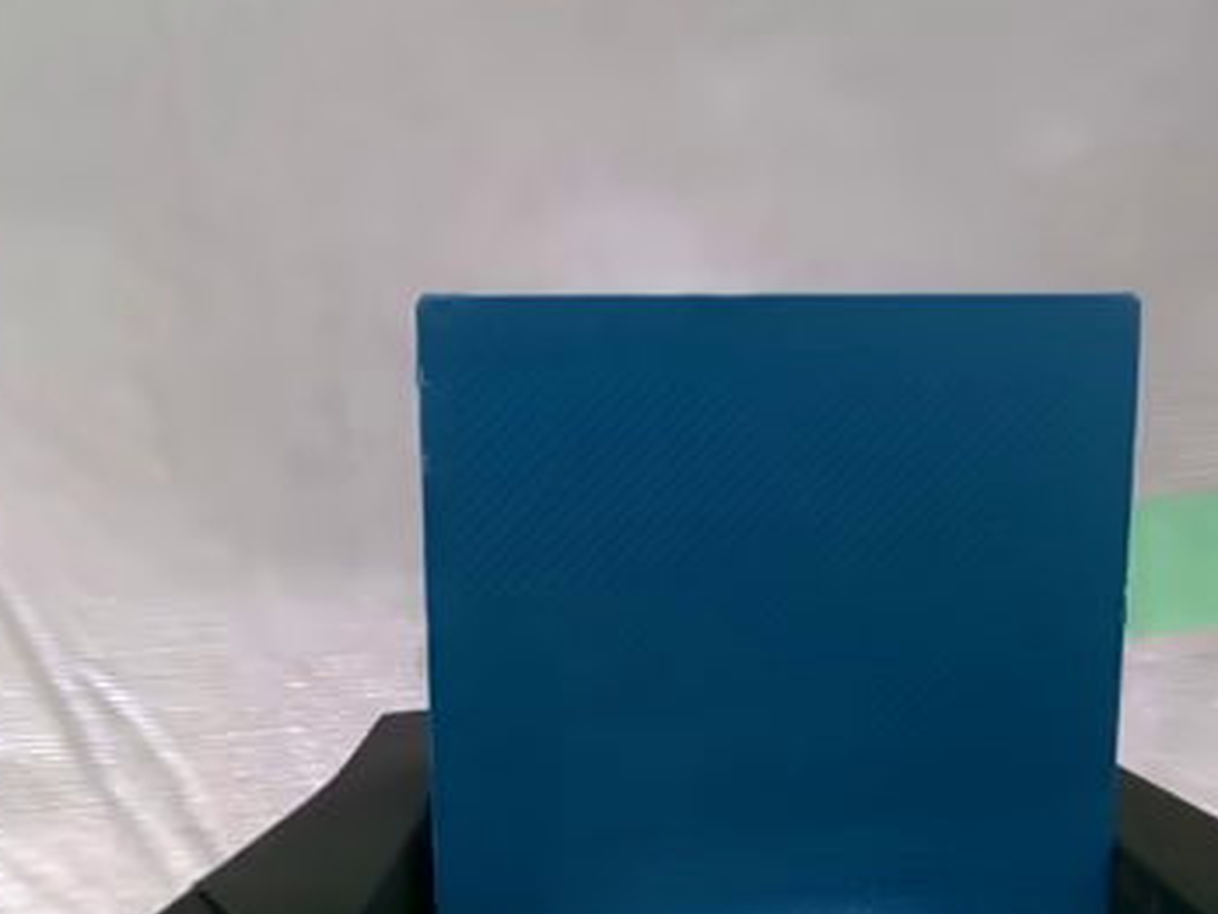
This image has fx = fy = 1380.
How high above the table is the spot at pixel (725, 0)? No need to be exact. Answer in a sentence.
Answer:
Its height is 0.00m.
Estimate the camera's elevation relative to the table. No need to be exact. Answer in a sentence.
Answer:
The camera is at 0.18m.
